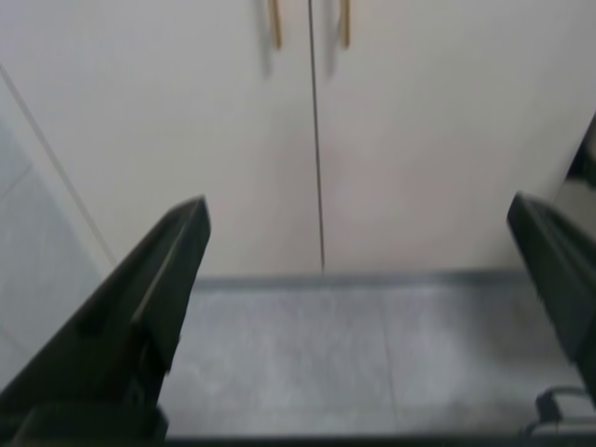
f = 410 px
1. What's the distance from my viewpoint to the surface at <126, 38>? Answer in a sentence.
I'd estimate 52.3 cm.
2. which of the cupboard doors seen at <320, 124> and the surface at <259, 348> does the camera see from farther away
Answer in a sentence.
That's the surface at <259, 348>.
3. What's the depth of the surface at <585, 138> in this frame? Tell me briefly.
Depth: 61.6 cm.
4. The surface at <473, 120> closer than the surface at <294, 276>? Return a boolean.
True
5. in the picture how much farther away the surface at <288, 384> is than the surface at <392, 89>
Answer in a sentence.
The surface at <288, 384> is farther by 23.3 cm.
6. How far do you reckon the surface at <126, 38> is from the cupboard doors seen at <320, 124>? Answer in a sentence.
I'd say 27.5 cm.
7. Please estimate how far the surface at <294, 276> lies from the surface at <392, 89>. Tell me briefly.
Somewhere around 49.9 cm.
